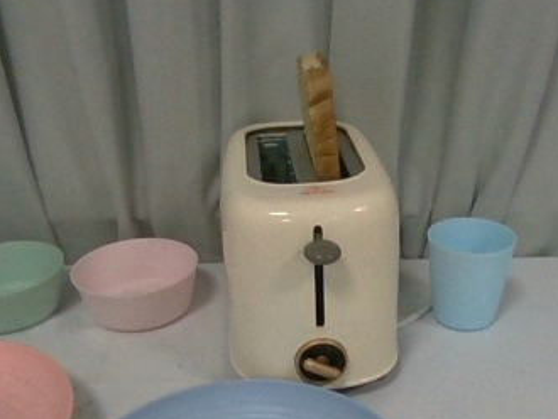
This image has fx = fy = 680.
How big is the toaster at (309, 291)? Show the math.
Physical size ~ 17.8 cm
Endpoints: (309, 157), (309, 382)
Apparent size = 382 - 157 = 225 px
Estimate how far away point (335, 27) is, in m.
0.576
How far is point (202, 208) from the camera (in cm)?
67.4
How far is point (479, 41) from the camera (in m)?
0.582
